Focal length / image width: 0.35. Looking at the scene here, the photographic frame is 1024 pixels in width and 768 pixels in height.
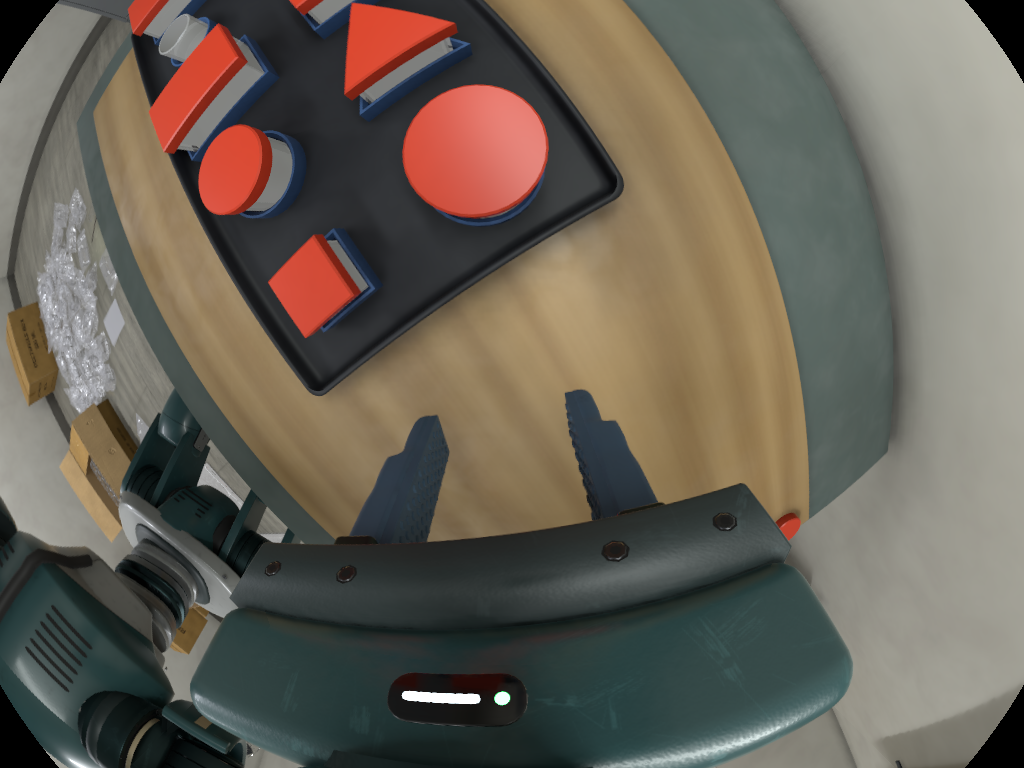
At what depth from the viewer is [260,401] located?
222 mm

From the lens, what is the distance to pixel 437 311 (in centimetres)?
20.0

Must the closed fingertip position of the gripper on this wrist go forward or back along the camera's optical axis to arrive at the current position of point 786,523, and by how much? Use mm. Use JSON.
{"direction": "forward", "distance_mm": 112}

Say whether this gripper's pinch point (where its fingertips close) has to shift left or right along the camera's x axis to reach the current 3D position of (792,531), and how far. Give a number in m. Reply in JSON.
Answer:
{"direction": "right", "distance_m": 0.295}

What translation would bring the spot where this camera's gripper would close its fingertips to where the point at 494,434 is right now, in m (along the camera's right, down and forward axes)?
(-0.008, 0.016, 0.079)

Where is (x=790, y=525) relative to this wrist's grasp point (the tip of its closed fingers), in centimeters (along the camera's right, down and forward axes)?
(28.5, 12.6, 11.4)

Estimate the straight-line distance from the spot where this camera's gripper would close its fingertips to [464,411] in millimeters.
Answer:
77

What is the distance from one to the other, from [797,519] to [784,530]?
18 millimetres

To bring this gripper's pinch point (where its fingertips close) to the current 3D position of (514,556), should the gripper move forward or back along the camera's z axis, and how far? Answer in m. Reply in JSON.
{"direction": "back", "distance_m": 0.094}

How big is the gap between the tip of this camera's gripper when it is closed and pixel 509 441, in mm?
83

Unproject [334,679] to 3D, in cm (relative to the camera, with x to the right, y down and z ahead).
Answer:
(-2.6, 4.4, 3.6)

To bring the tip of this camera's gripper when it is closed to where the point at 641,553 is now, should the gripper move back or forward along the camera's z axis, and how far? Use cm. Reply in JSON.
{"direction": "back", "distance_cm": 10.0}

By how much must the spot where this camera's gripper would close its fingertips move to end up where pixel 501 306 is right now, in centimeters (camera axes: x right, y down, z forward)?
(-0.3, -6.1, 4.7)

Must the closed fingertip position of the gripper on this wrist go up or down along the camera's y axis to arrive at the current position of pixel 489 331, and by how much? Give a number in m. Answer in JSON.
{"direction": "up", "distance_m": 0.047}

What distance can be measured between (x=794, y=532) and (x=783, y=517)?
0.104 feet

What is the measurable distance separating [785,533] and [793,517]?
0.020 metres

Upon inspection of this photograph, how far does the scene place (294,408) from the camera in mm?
224

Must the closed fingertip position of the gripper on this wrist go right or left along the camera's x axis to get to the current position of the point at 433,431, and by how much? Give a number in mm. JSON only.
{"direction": "left", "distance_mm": 28}

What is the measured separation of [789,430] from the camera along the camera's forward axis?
233 mm

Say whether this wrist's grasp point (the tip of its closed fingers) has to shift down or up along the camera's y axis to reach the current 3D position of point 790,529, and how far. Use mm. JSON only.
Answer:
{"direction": "down", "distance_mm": 133}
